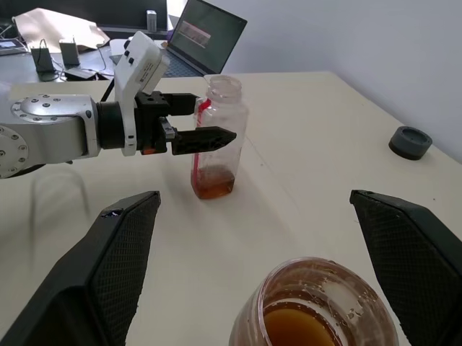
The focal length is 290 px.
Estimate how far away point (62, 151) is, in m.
0.258
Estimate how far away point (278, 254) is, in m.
0.331
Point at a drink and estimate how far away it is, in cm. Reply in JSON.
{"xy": [212, 182], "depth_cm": 35.9}
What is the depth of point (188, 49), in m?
1.010
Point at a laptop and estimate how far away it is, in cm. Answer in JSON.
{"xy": [207, 32], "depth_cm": 96.3}
